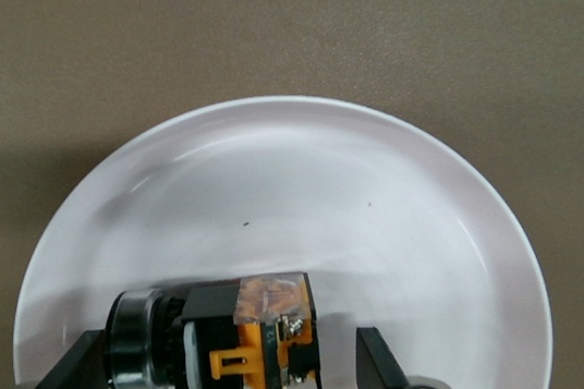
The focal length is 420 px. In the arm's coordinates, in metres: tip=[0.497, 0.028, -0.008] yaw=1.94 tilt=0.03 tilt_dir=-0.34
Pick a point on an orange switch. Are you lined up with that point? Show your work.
Orange switch: pixel (224, 344)
Where the gripper would land: (231, 336)
Offset right in the picture ≈ 0.001 m
Offset up in the picture ≈ 0.017 m
Picture right, in the arm's axes = (cos(yaw), sin(yaw)) = (cos(1.94), sin(1.94)) = (-0.361, 0.933)
Picture up, in the arm's axes = (-sin(yaw), cos(yaw)) = (-0.933, -0.361)
Move = offset right · picture right + offset up · picture up = 0.001 · (-0.361, 0.933) + 0.017 · (-0.933, -0.361) = (-0.016, -0.005) m
New position = tip + move = (0.497, 0.028) + (-0.016, -0.005) = (0.481, 0.023) m
Distance to move = √((-0.016)² + (-0.005)²) = 0.017 m
Lined up (within 0.02 m)? 0.017 < 0.02, so yes
